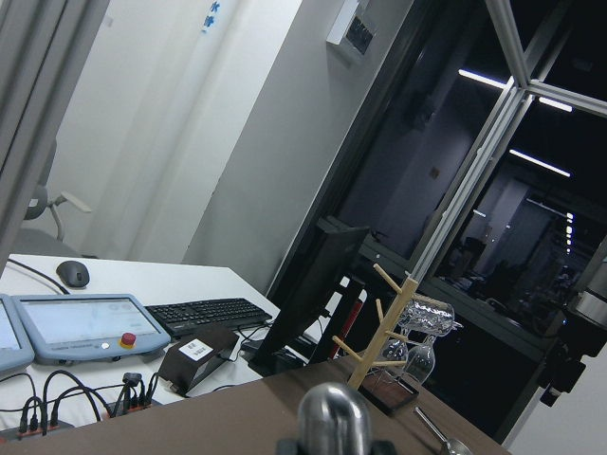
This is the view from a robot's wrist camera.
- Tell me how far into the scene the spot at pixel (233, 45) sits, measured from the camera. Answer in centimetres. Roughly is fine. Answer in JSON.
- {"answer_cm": 241}
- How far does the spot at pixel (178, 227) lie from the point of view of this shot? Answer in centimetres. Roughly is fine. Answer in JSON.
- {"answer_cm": 248}
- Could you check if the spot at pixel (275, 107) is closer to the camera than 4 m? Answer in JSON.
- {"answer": true}
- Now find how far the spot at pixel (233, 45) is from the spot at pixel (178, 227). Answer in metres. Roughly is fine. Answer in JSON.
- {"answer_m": 1.05}
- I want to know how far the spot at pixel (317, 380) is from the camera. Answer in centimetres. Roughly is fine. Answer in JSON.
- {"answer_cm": 105}
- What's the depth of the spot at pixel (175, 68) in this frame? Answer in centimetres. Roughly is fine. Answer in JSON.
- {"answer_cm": 249}
